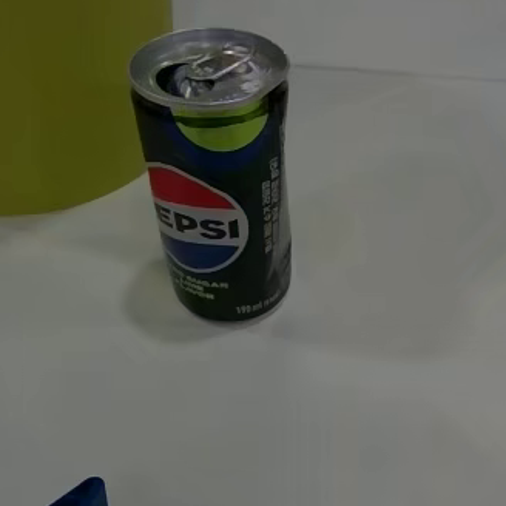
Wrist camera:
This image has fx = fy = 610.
1. Actual length of the can, please.
0.112 m
2. Width of the can please.
0.047 m
3. Need depth of the can from the camera.
0.202 m
